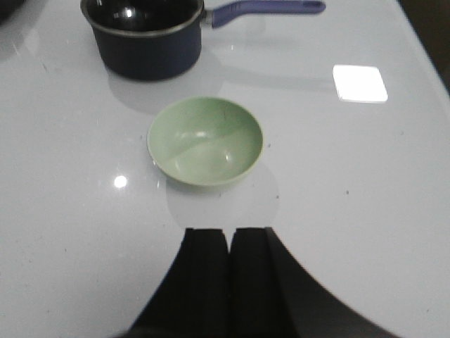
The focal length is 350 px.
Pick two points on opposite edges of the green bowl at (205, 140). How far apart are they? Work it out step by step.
Actual size ≈ 13.4 cm
Edge pixels: (147, 141), (262, 141)
Size in the image = 262 - 147 = 115 px
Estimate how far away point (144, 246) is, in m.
0.380
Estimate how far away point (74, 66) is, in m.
0.542
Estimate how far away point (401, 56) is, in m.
0.612
